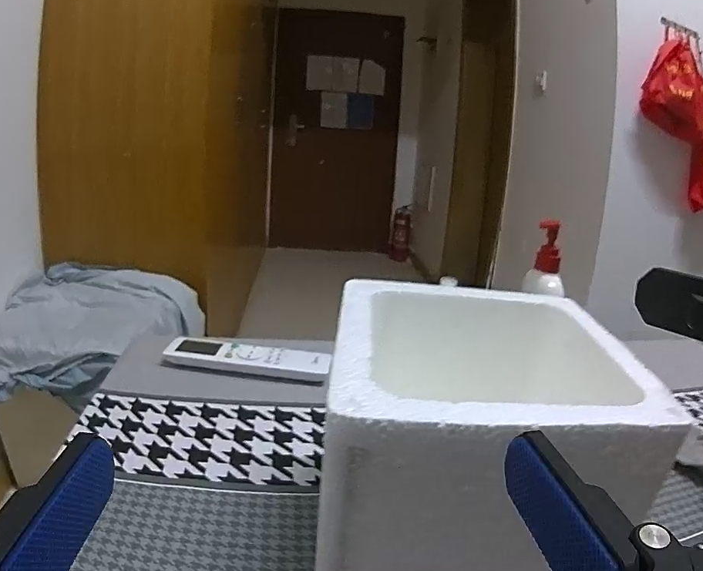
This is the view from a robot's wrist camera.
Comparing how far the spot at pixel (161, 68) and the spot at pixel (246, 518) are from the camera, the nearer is the spot at pixel (246, 518).
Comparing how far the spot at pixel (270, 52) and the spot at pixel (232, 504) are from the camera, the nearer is the spot at pixel (232, 504).
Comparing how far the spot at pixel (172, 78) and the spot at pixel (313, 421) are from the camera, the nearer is the spot at pixel (313, 421).
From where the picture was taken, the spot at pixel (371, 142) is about 3.86 m away.
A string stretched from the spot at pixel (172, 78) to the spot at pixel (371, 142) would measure 2.75 m.
